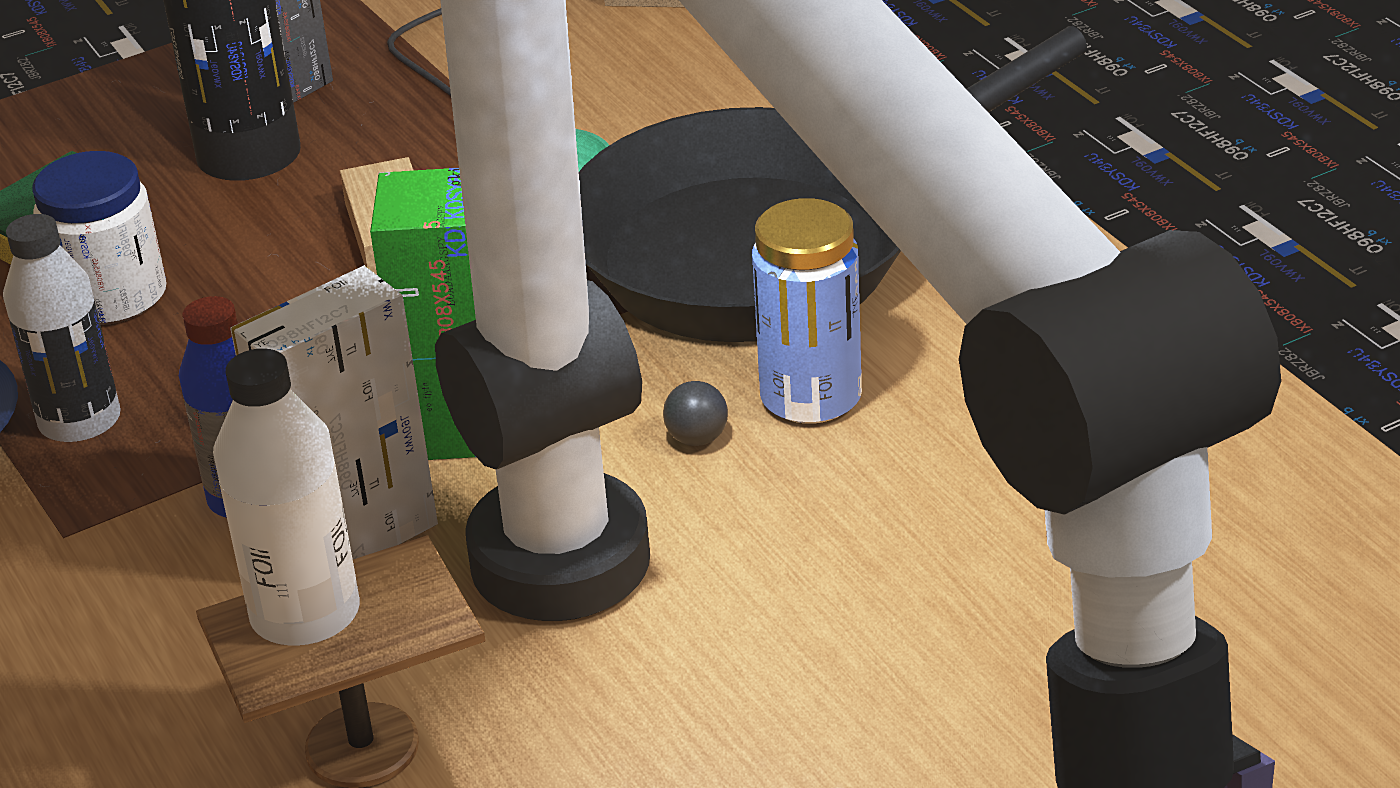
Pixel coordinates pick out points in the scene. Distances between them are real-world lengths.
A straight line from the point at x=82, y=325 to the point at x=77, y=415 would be 0.06 m long.
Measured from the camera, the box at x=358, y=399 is 1.49 m away.
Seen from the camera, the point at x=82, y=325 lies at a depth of 1.62 m.
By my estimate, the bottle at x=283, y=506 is 1.30 m from the camera.
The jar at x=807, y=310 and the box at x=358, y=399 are 0.28 m apart.
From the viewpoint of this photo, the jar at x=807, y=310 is 1.58 m away.
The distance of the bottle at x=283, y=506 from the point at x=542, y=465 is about 0.19 m.
